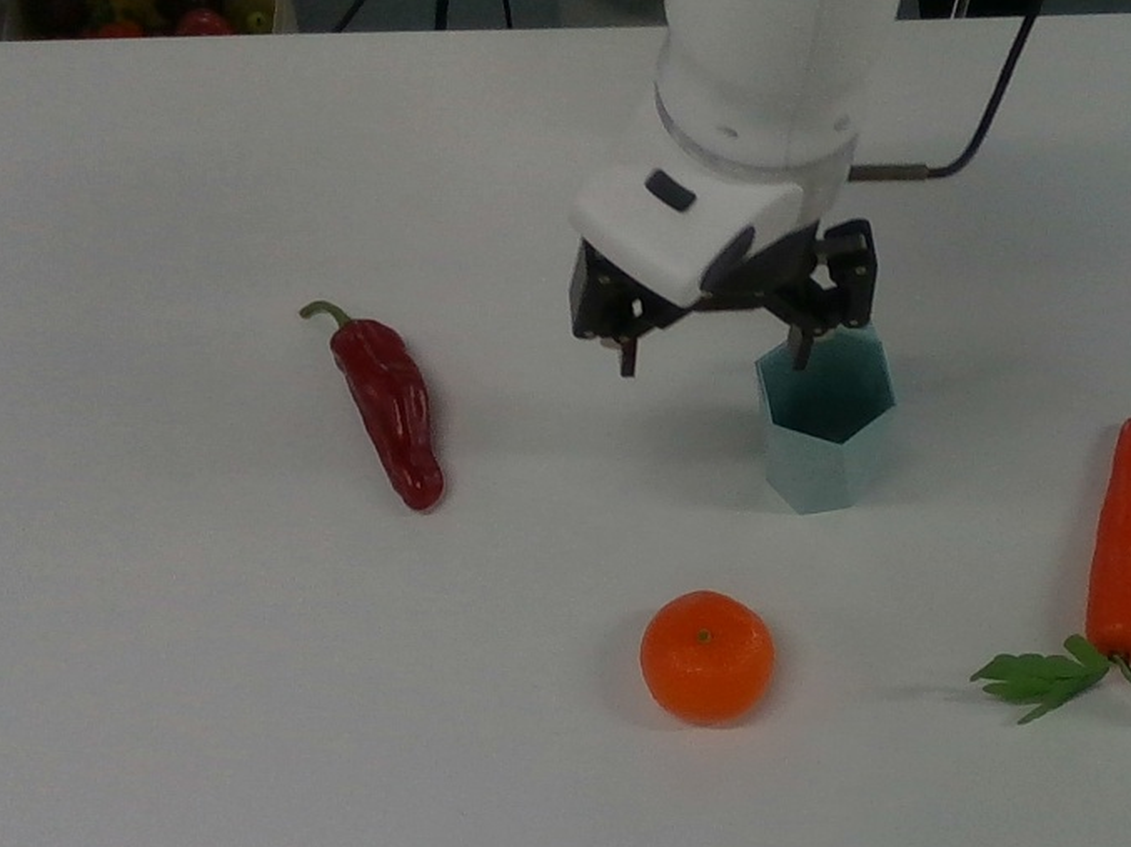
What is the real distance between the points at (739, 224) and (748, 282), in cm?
8.0
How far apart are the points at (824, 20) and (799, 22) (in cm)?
0.9
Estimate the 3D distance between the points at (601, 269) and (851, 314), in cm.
13.7
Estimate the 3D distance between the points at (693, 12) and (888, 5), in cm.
7.1
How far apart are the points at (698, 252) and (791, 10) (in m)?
0.110
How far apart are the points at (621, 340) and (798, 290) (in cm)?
9.3
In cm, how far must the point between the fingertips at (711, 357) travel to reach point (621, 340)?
6.8
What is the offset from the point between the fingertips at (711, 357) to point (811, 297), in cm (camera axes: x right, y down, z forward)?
5.3, -2.6, -3.5
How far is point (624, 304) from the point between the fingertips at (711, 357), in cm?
7.0
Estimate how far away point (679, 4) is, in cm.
54.3
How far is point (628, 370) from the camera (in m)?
0.788
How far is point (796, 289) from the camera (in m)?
0.753
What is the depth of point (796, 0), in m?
0.513
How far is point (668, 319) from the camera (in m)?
0.737
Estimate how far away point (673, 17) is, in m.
0.555
